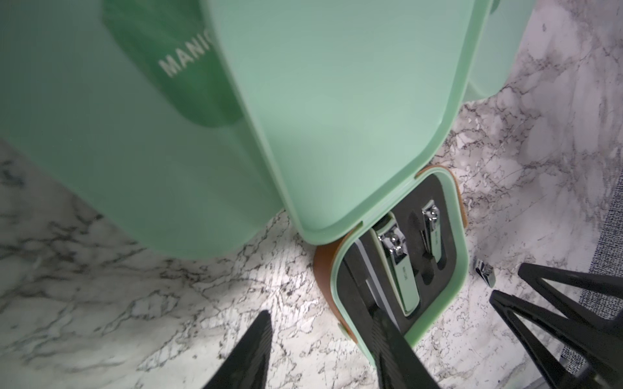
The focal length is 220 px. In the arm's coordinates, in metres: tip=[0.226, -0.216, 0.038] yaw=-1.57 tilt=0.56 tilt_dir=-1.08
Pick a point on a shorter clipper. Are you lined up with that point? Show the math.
Shorter clipper: at (432, 232)
Going straight down, the gripper lands at: (291, 285)
Error right in the image ≈ 0.097 m
Error up in the image ≈ 0.017 m
Image right, in the arm's axes = (cos(yaw), sin(yaw)) = (cos(-1.57), sin(-1.57)) = (0.001, -1.000)
Image up, in the arm's axes = (-sin(yaw), cos(yaw)) = (1.000, 0.001)
Move = error right × image right + error up × image up = 0.097 × (0.001, -1.000) + 0.017 × (1.000, 0.001) = (0.017, -0.097) m
Target = tip + move = (0.226, -0.216) + (0.017, -0.097) = (0.243, -0.313) m
Length of the move = √(0.017² + (-0.097)²) = 0.098 m
Lined up (within 0.02 m)? 0.098 ≥ 0.02, so no
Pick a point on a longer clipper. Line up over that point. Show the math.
Longer clipper: at (401, 272)
Going straight down, the gripper lands at: (291, 285)
Error right in the image ≈ 0.069 m
Error up in the image ≈ -0.004 m
Image right, in the arm's axes = (cos(yaw), sin(yaw)) = (cos(-1.57), sin(-1.57)) = (0.001, -1.000)
Image up, in the arm's axes = (-sin(yaw), cos(yaw)) = (1.000, 0.001)
Move = error right × image right + error up × image up = 0.069 × (0.001, -1.000) + (-0.004) × (1.000, 0.001) = (-0.004, -0.069) m
Target = tip + move = (0.226, -0.216) + (-0.004, -0.069) = (0.222, -0.285) m
Length of the move = √((-0.004)² + (-0.069)²) = 0.069 m
Lined up before moving (within 0.02 m)? 0.069 ≥ 0.02, so no
